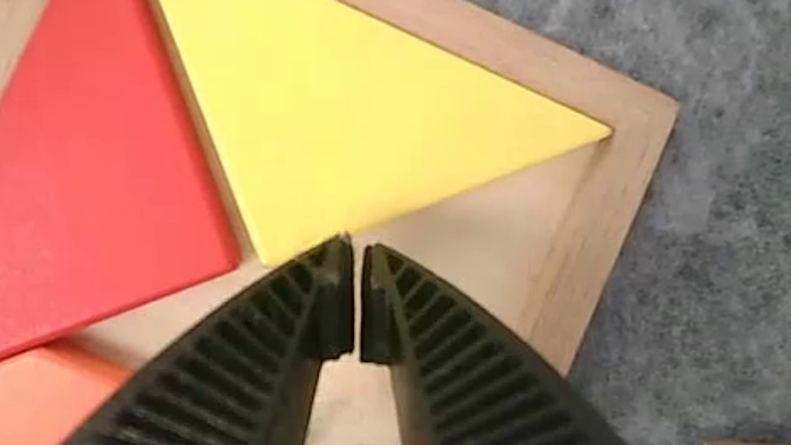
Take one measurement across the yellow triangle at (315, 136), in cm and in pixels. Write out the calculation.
Real size: about 4.8 cm
Edges: (259, 258), (370, 17)
Apparent size = sqrt((370 - 259)^2 + (258 - 17)^2) = 265 px
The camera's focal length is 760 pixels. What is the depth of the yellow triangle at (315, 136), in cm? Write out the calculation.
Depth = focal length * real size / apparent size = 760 * 4.8 / 265 = 13.8 cm
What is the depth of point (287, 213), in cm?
13.7
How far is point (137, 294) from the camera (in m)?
0.13
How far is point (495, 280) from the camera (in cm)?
14.5
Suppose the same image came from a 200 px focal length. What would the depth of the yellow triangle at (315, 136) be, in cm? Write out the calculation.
Depth = focal length * real size / apparent size = 200 * 4.8 / 265 = 3.6 cm
